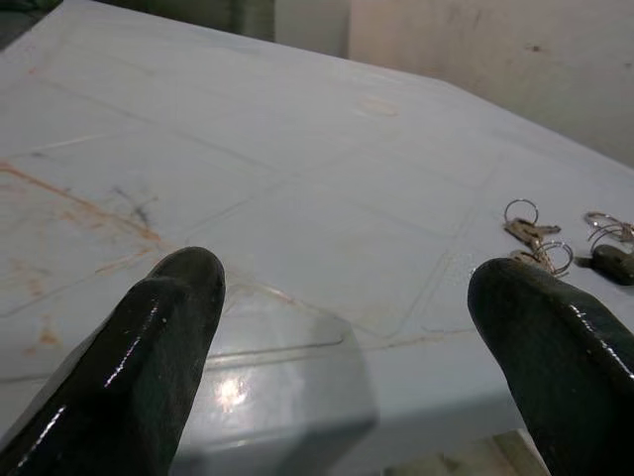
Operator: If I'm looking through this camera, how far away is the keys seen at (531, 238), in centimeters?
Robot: 27.0 centimeters.
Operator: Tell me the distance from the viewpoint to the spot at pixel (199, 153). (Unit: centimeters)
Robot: 26.5 centimeters.
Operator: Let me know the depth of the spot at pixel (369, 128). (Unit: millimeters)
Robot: 427 millimeters.
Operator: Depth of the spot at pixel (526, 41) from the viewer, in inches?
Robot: 36.3 inches.
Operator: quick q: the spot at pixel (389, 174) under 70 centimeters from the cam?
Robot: Yes.
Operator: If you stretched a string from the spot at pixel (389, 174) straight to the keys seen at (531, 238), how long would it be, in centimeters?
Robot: 11.3 centimeters.
